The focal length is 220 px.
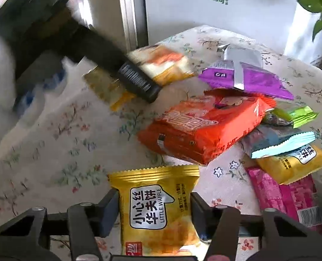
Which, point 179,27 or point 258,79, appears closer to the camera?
point 258,79

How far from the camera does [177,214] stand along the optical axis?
4.93 inches

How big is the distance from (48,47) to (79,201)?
13.3 cm

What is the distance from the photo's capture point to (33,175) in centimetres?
19.9

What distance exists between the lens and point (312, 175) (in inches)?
7.55

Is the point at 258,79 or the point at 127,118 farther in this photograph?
the point at 127,118

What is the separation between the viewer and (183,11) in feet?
1.77

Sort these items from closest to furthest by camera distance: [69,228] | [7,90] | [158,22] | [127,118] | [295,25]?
[69,228] < [7,90] < [127,118] < [295,25] < [158,22]

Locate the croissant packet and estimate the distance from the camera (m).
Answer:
(160, 62), 0.233 m

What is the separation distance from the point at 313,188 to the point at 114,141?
204 mm

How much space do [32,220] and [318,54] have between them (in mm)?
648

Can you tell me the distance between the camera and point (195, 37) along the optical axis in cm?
38.3

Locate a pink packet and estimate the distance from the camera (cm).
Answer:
[282, 196], 16.5 cm

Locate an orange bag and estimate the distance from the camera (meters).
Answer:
[205,125], 0.169 meters

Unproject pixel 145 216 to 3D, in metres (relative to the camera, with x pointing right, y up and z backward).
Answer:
(-0.009, -0.051, -0.125)

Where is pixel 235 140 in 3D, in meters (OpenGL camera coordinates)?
(0.058, -0.008, -0.168)

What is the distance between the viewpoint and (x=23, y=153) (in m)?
0.22

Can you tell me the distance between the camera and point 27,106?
147mm

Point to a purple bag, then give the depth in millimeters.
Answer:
[246,79], 200 millimeters

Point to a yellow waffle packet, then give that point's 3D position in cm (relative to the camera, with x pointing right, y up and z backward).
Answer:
(156, 208), at (-0.2, -4.7, -12.7)

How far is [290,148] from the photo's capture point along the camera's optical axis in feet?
0.54

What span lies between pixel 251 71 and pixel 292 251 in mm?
193
